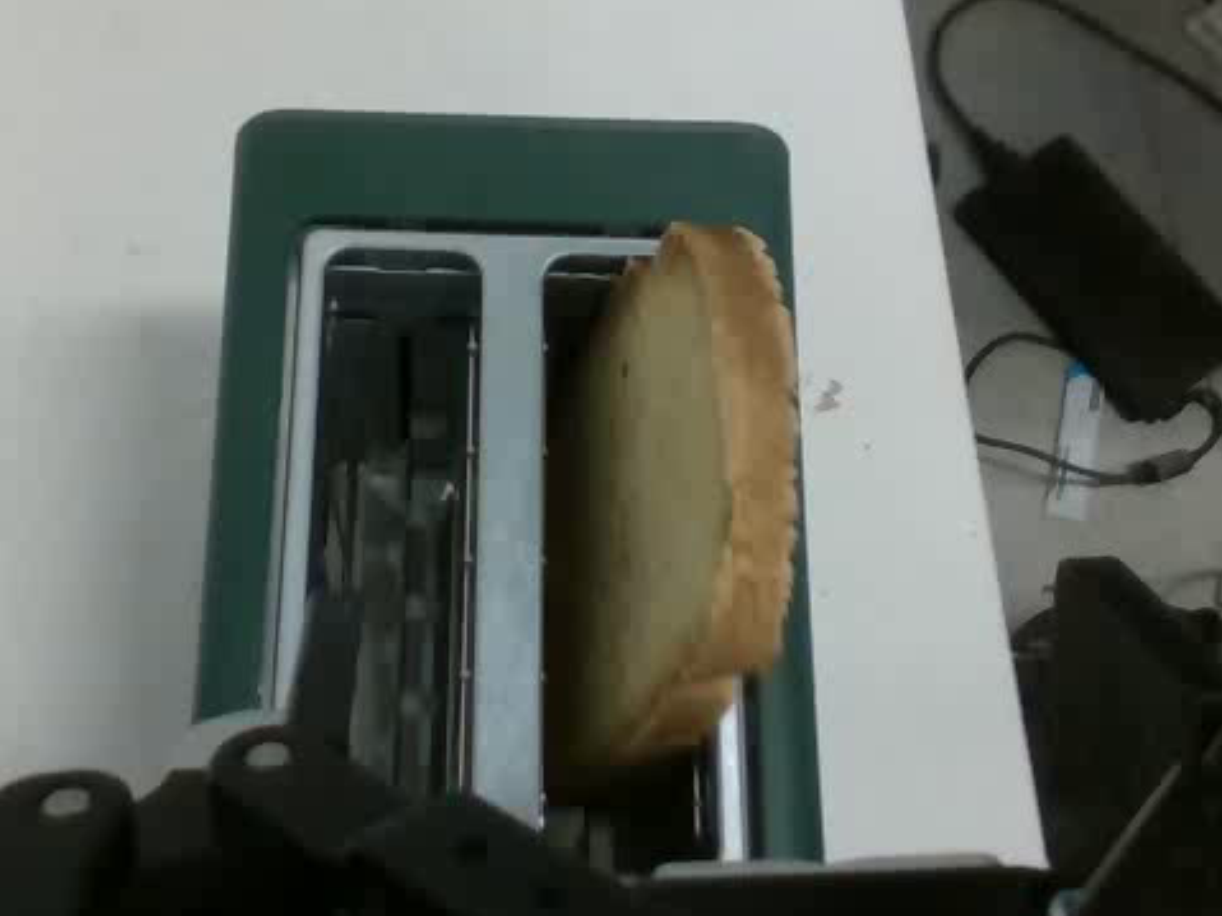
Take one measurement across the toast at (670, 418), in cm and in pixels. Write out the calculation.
True span ≈ 10.6 cm
Endpoints: (670, 225), (670, 753)
Apparent span = 753 - 225 = 528 px
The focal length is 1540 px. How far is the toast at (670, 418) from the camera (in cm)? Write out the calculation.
Distance = focal length · true span / apparent span = 1540 · 10.6 / 528 = 30.9 cm
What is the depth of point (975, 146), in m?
1.223
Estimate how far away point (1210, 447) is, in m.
1.122
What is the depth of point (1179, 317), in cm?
113.1
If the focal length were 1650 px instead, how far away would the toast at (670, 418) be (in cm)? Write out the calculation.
Distance = focal length · true span / apparent span = 1650 · 10.6 / 528 = 33.1 cm
